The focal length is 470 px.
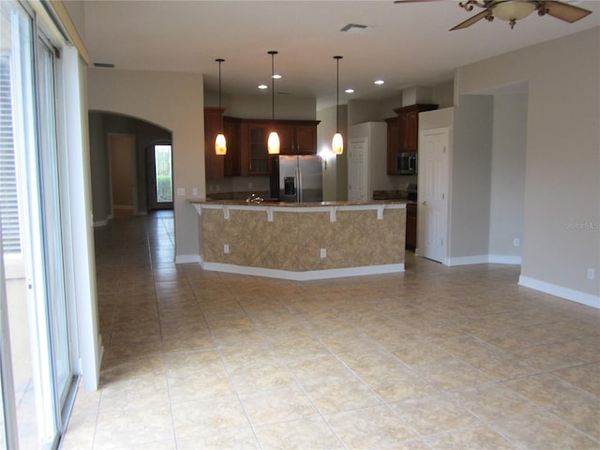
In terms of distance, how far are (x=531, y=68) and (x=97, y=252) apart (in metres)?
7.14

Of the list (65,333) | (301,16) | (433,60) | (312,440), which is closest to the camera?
(312,440)

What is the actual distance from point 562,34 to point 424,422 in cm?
441

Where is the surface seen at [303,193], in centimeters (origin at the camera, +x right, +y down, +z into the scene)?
(6, -60, 896)

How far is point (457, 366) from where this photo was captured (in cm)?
344

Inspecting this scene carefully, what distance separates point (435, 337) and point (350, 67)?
4.12 meters

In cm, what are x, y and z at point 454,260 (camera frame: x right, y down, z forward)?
(229, 52, 700)

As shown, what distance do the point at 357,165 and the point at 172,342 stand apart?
647 cm

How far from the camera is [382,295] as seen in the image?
535cm

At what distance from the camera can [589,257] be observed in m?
4.95

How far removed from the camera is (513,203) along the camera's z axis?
6984mm

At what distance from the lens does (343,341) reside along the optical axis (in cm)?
395

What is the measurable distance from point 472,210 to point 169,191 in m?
11.3

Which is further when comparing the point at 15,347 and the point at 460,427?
the point at 460,427

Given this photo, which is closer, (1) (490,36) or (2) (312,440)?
(2) (312,440)

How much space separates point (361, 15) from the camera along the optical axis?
14.1 ft

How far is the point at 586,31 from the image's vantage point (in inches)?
190

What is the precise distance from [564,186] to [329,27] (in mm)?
3083

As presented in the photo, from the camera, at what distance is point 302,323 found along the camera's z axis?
14.4 ft

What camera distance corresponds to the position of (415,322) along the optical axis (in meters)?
4.43

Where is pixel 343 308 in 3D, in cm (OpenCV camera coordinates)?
(45, 86, 485)

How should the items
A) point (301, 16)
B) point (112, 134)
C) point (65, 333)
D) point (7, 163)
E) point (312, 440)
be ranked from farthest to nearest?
point (112, 134), point (301, 16), point (65, 333), point (312, 440), point (7, 163)

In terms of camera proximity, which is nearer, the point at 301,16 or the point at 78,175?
the point at 78,175
